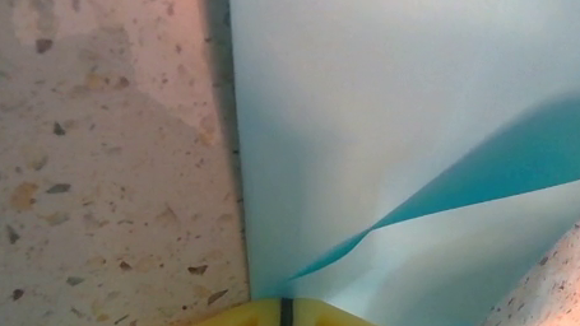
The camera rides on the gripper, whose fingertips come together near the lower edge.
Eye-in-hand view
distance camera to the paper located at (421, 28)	8.6 centimeters
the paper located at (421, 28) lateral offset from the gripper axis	right 2.3 centimeters
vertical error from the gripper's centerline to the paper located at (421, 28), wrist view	up 5.1 centimeters
